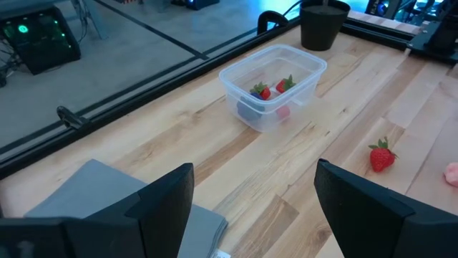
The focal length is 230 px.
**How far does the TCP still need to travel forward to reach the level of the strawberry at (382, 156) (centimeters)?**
Roughly 21.0 centimeters.

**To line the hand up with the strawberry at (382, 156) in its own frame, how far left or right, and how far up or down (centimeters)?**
Move 21.2 centimeters to the right and 9.5 centimeters down.

